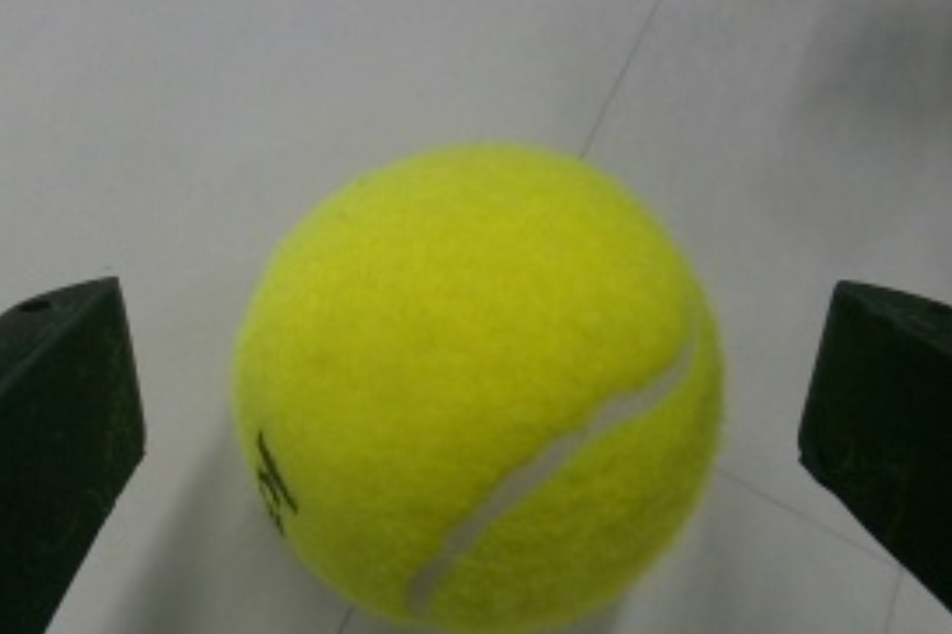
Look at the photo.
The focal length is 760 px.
Could you tell me the width of the tennis ball in centimeters?

5.8 centimetres

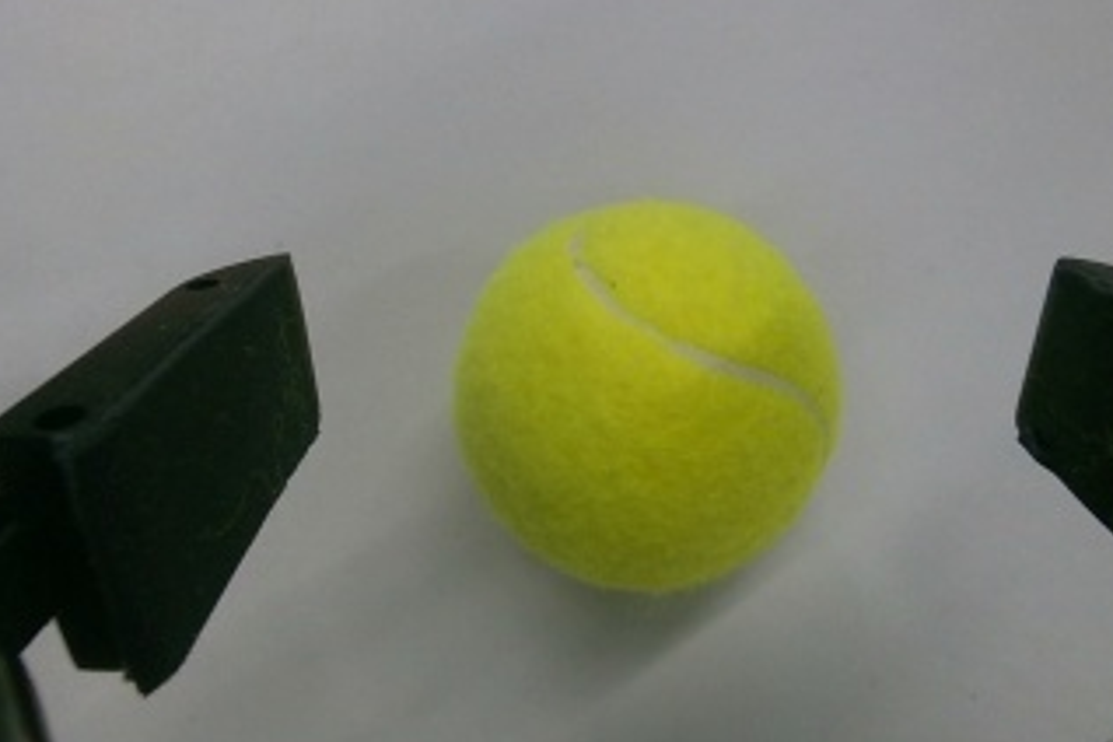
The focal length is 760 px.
Could you tell me the width of the fuzzy yellow-green tennis ball in centimeters?

6.0 centimetres

